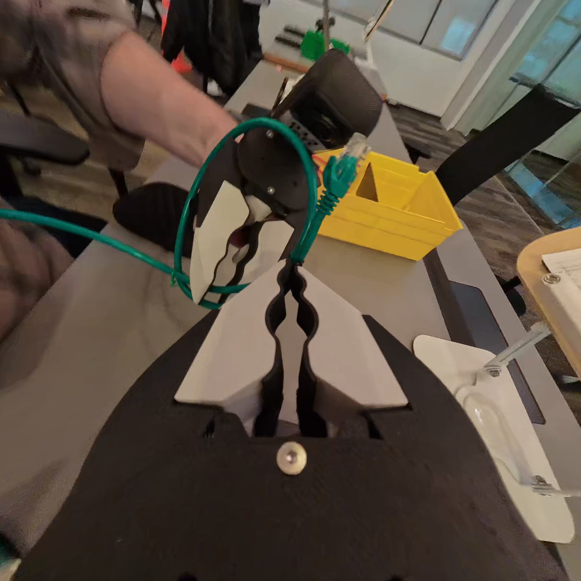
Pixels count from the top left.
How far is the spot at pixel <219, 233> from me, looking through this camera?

About 179 millimetres

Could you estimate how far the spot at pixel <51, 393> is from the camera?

About 237 millimetres

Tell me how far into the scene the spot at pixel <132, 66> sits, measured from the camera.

About 257 millimetres

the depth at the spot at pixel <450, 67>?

About 3819 millimetres

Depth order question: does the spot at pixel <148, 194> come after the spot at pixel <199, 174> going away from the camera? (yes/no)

Yes

